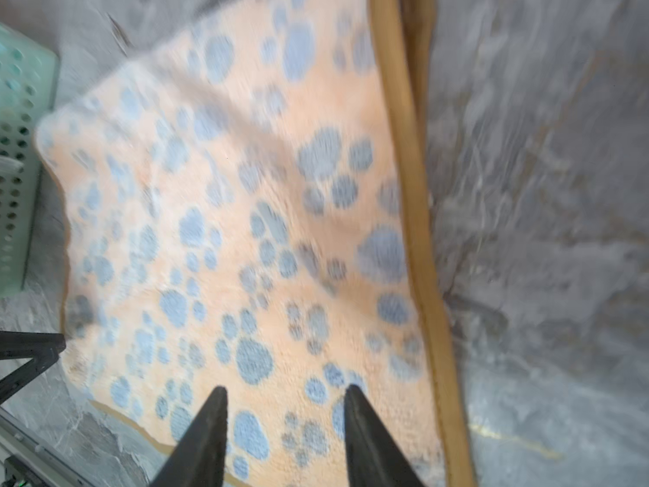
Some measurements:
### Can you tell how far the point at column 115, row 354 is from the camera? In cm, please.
23.9 centimetres.

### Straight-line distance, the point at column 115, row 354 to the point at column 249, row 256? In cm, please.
17.6 centimetres.

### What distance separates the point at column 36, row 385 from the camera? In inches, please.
13.7 inches.

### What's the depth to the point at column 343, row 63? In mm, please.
143 millimetres.

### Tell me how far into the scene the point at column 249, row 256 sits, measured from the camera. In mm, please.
174 millimetres.

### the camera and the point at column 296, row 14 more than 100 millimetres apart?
Yes.

